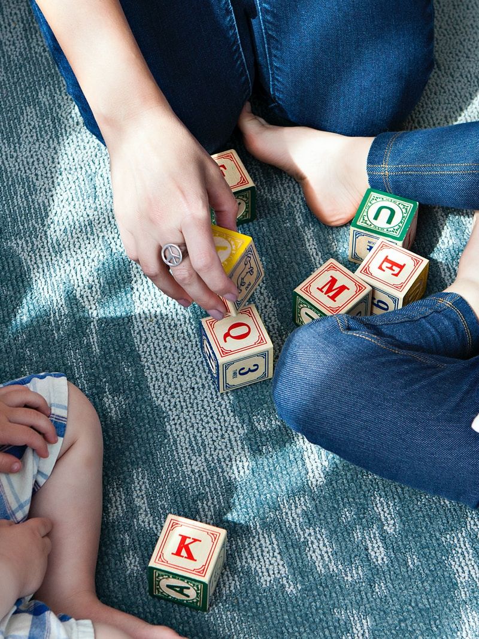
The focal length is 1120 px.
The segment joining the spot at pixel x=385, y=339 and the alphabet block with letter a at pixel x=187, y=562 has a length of 210 mm.
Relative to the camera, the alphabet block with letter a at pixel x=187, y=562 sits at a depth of 749 mm.
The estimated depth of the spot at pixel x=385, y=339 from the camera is 798 mm.
